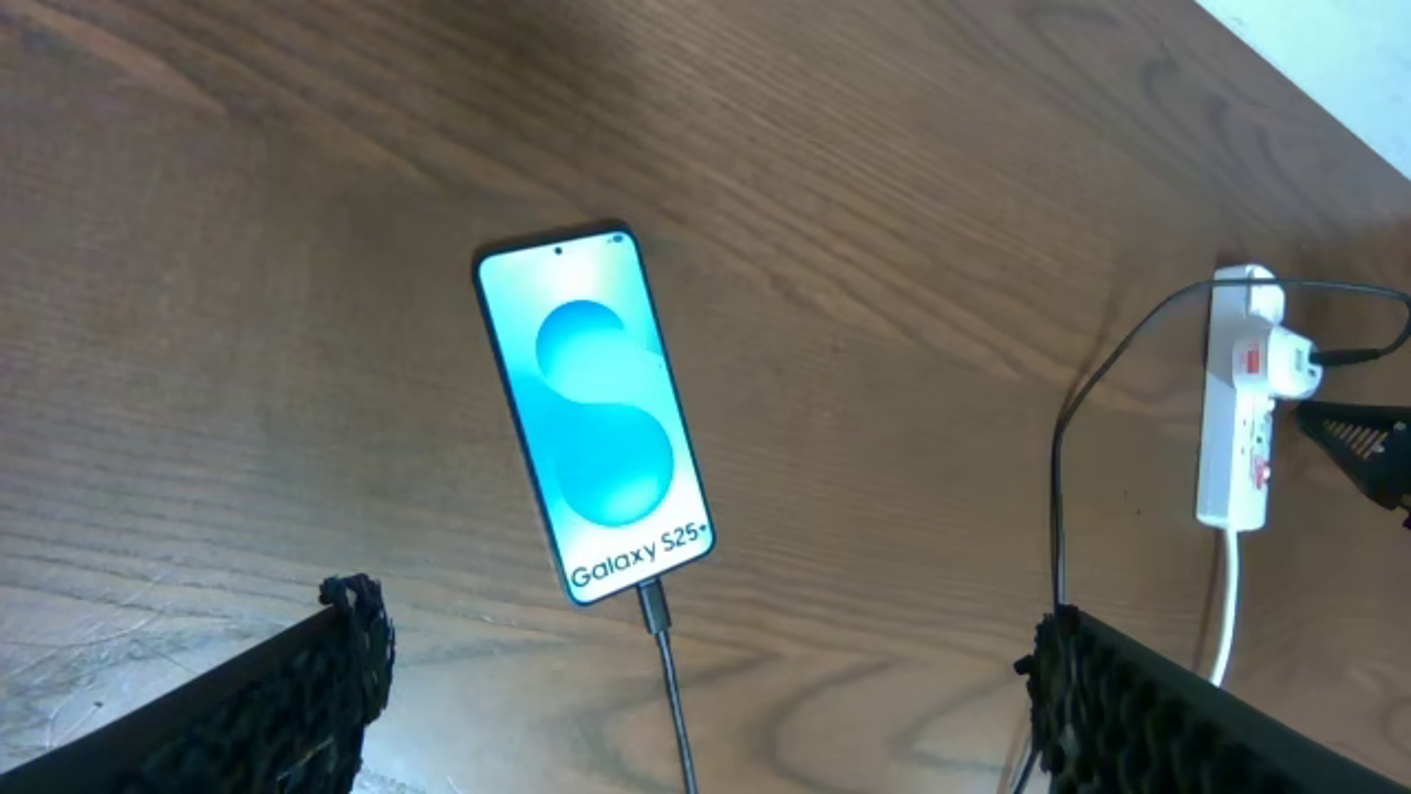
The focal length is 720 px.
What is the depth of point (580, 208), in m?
0.324
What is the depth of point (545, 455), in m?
0.304
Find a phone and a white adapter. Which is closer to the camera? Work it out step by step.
Phone: at (561, 279), depth ≈ 30.8 cm
White adapter: at (1262, 367), depth ≈ 50.8 cm
Comparison: 30.8 < 50.8
Closer: phone
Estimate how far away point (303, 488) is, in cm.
26.9
